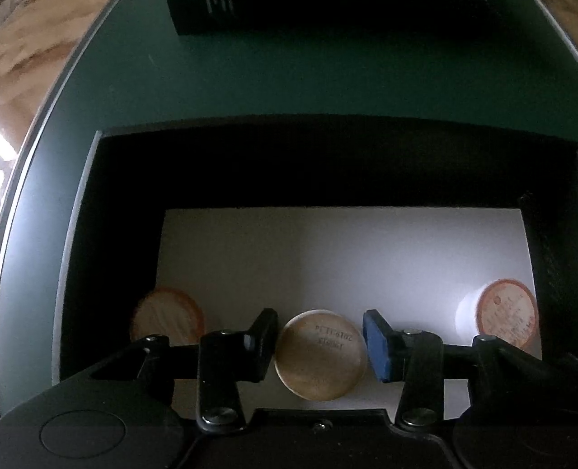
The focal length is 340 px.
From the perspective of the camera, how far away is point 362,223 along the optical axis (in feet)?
0.588

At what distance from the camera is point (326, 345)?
12.2 centimetres

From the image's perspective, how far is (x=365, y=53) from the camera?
23.3 cm

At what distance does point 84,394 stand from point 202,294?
109mm

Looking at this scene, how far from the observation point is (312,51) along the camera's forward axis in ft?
0.769

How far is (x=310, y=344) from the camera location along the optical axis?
122mm

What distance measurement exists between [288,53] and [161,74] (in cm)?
10.2

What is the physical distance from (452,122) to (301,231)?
0.095 m

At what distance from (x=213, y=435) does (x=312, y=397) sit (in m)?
0.066

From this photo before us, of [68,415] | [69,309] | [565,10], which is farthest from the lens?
[565,10]

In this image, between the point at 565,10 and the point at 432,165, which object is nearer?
the point at 432,165

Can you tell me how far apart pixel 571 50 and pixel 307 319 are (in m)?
0.428

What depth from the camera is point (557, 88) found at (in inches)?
8.81

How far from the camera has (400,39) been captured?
0.240 meters

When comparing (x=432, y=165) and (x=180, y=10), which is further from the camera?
(x=180, y=10)

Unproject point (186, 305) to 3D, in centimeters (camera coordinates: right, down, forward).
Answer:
(-4.6, 3.1, 14.4)

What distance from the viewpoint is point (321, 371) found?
11.8 centimetres

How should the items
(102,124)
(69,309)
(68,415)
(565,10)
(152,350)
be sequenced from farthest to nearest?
(565,10), (102,124), (69,309), (152,350), (68,415)

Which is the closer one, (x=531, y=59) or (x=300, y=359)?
(x=300, y=359)

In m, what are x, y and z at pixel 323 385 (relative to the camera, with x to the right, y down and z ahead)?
(0.012, 0.056, 0.116)

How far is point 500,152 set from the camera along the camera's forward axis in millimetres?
148

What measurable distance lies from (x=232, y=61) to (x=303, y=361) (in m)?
0.219

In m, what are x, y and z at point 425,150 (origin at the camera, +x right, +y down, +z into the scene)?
(0.066, -0.041, 0.152)
